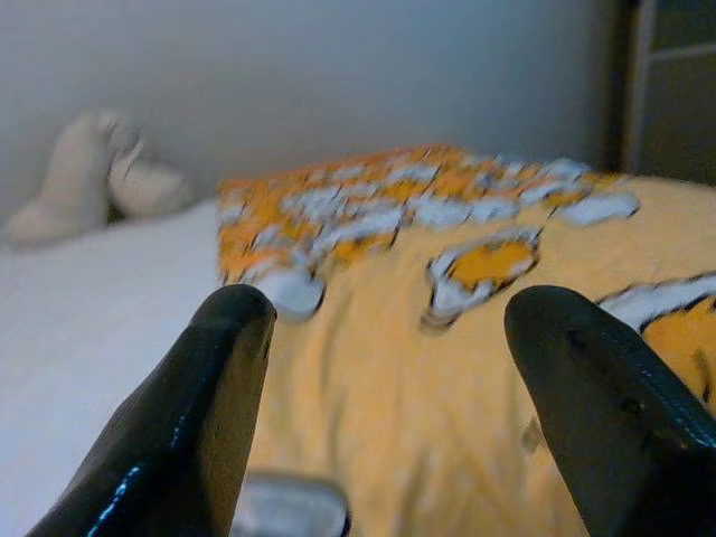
Query: So how far away from us is the surface at (313, 279) in this picture? Roughly is fine.
Result: 24 in
Query: Depth of the surface at (351, 470) from the viewer? Roughly is fine.
Result: 13 in
Query: Camera-to-surface at (212, 242) range? Roughly is fine.
Result: 37 in
Query: So which is further, the surface at (324, 293) or the surface at (410, 335)?
Result: the surface at (324, 293)
Query: From the camera's point of view, which is nearer: the surface at (332, 294) or the surface at (56, 448)?
Result: the surface at (56, 448)
